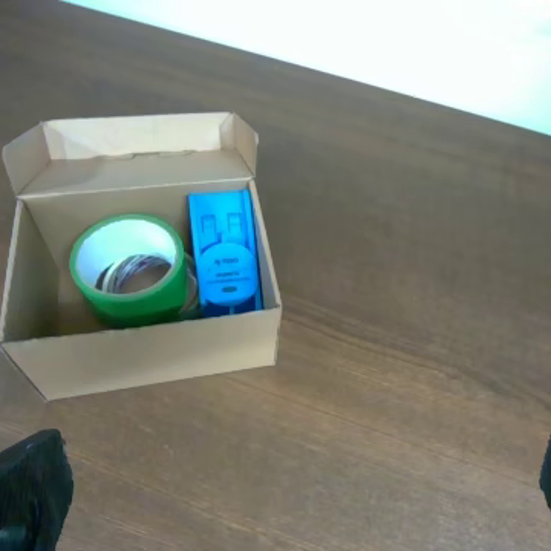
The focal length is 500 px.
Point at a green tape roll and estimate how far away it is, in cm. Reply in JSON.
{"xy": [126, 238], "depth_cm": 44.3}
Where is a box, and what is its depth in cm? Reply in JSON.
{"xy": [95, 169], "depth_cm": 43.9}
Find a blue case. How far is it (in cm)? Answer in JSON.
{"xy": [221, 213], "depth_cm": 43.3}
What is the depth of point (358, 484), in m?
0.395
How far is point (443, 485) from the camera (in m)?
0.400
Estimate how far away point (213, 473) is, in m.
0.387
